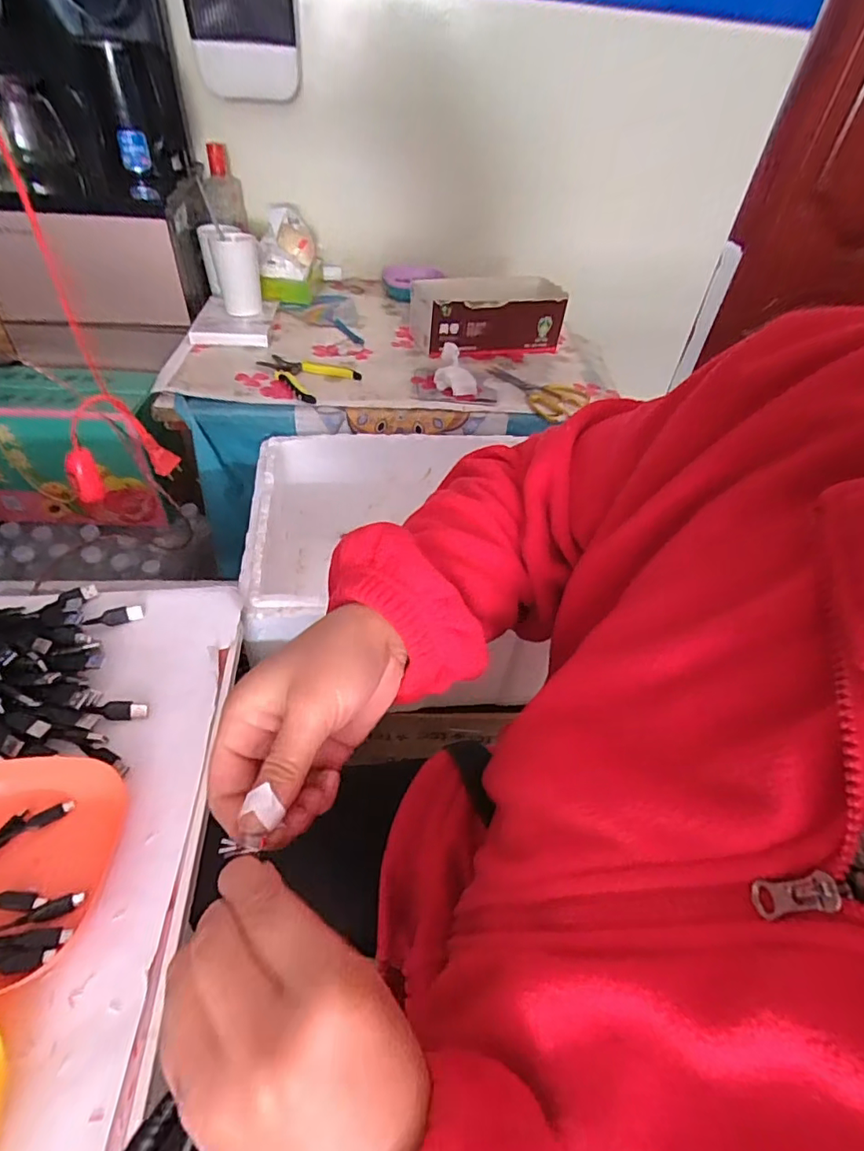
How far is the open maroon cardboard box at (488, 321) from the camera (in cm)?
97.8
